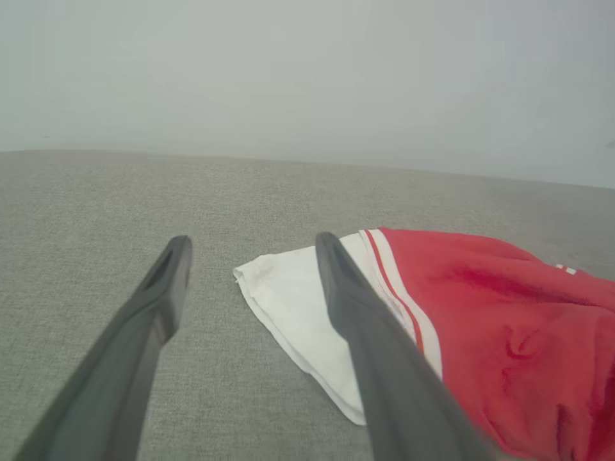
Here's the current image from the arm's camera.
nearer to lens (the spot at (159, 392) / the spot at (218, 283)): the spot at (159, 392)
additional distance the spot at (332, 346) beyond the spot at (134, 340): 145 mm
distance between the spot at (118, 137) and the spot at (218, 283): 470 mm
